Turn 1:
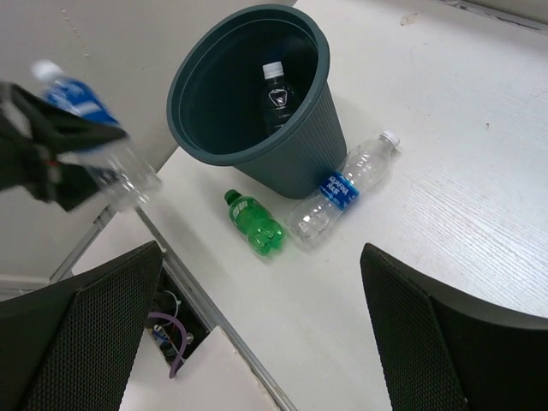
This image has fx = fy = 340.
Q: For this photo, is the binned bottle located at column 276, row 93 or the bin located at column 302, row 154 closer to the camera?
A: The bin is closer to the camera.
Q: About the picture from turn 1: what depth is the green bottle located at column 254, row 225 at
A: Maybe 57.3 cm.
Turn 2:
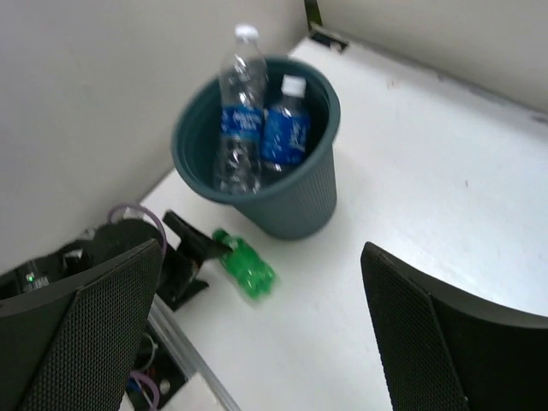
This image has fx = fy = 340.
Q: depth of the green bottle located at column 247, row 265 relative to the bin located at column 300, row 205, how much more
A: The green bottle located at column 247, row 265 is 8.8 cm farther back.
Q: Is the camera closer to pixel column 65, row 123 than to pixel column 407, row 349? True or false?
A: false
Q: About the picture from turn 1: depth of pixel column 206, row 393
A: That's 58.0 cm.
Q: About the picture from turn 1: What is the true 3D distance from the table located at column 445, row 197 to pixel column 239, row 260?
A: Around 37.0 cm, point to point.
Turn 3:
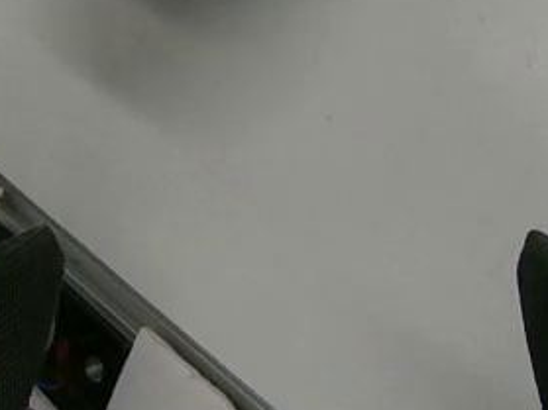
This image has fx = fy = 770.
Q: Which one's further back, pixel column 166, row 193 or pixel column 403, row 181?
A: Pixel column 166, row 193, it's more distant.
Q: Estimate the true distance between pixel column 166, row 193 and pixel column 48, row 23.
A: ~19.9 cm
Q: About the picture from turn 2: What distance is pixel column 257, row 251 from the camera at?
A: Around 63.3 cm.
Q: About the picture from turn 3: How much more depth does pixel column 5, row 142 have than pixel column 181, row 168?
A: Pixel column 5, row 142 is farther by 11.9 cm.
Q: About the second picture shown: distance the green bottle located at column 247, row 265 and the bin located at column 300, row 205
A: Roughly 15.6 cm.
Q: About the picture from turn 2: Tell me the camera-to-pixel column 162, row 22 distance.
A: I'd say 60.5 cm.
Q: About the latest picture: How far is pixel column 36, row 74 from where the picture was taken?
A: Roughly 68.5 cm from the viewpoint.
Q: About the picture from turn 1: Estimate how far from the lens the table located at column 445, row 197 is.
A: The camera is 51.4 cm from the table located at column 445, row 197.
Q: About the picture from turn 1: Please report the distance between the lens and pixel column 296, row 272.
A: About 58.0 cm.
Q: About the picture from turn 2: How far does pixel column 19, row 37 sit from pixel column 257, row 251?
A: approx 49.5 cm
